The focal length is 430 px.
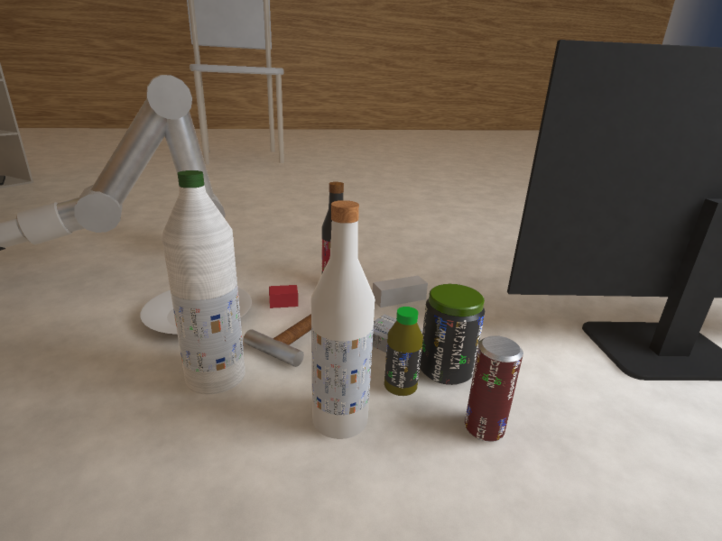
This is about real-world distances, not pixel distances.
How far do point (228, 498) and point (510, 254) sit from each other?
0.944 m

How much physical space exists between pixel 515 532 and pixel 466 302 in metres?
0.285

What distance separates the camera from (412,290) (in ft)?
2.911

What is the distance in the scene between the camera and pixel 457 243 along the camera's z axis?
1234 mm

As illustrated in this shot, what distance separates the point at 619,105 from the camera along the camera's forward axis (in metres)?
0.586

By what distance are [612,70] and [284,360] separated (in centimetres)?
62.4

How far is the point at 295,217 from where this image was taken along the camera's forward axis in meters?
1.404

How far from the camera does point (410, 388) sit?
0.626 meters

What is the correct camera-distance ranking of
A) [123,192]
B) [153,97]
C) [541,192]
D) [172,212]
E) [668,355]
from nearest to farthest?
[172,212]
[541,192]
[668,355]
[153,97]
[123,192]

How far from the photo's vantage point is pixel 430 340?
0.640 m

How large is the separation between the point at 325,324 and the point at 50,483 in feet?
1.162

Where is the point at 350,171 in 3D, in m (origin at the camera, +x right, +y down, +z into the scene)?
(-0.052, -0.495, 2.133)

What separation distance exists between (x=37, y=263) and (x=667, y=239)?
1.289m

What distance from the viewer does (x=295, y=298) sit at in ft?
2.799

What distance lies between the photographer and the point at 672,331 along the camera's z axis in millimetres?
712

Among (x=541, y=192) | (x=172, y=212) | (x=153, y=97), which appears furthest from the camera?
(x=153, y=97)

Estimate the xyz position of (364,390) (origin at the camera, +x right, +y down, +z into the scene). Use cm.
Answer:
(0.4, 15.2, 53.6)

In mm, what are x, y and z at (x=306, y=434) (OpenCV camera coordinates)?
(-71, 214, 555)

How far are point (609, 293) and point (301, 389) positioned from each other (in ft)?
1.724

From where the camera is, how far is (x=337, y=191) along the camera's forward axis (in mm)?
852

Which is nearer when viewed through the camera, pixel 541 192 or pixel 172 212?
pixel 172 212

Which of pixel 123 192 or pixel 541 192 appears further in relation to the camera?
pixel 123 192
